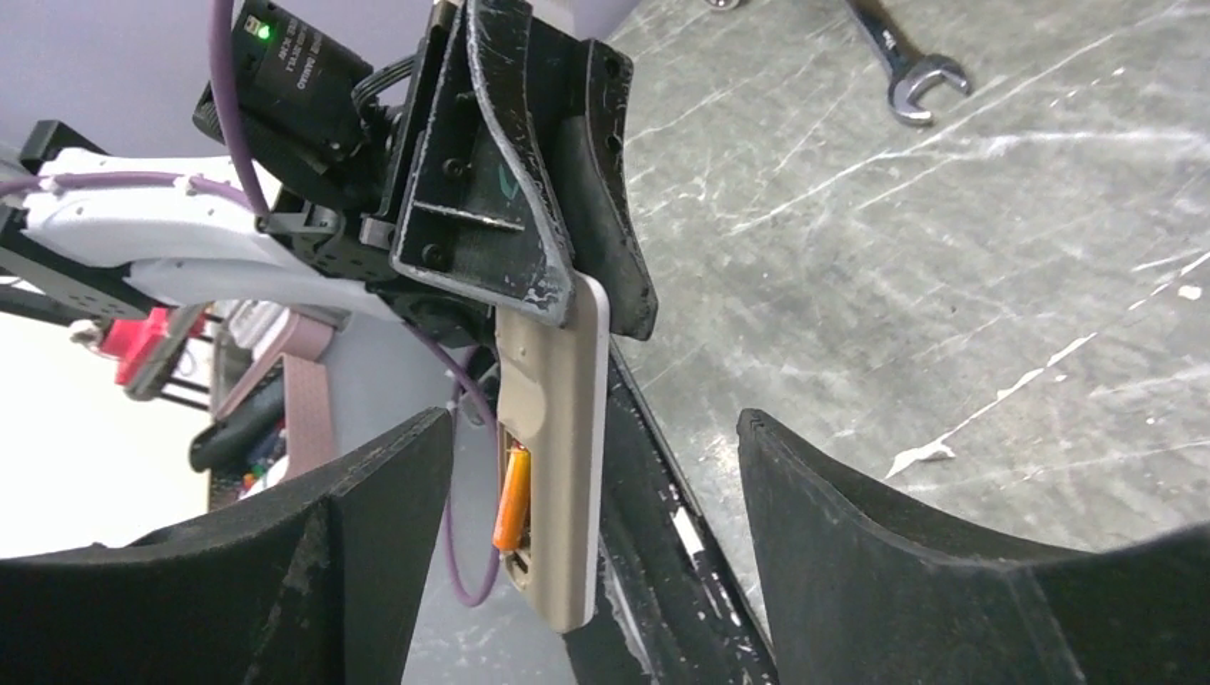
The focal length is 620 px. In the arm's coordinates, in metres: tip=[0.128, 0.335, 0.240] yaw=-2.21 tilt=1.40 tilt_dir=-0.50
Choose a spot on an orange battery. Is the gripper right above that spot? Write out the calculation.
Orange battery: pixel (514, 495)
Spot straight below the gripper: (891, 544)
Offset right in the picture ≈ -0.069 m
Offset up in the picture ≈ -0.001 m
Picture right, in the arm's axes = (cos(yaw), sin(yaw)) = (cos(-2.21), sin(-2.21)) = (-0.597, -0.803)
Picture up, in the arm's axes = (-sin(yaw), cos(yaw)) = (0.803, -0.597)
Move = offset right * picture right + offset up * picture up = -0.069 * (-0.597, -0.803) + (-0.001) * (0.803, -0.597) = (0.040, 0.056) m
Target = tip + move = (0.128, 0.335) + (0.040, 0.056) = (0.168, 0.391) m
Distance to move = sqrt(0.040^2 + 0.056^2) = 0.069 m
Lined up (within 0.02 m)? 0.069 >= 0.02, so no
